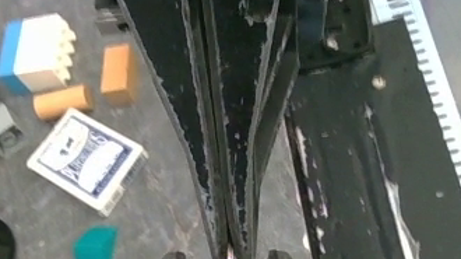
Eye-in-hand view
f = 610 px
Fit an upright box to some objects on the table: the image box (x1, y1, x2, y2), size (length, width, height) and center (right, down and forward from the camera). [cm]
1. wooden cylinder: [34, 84, 94, 120]; [5.4, 2.0, 2.1]; [-15.1, -2.1, 56.4] cm

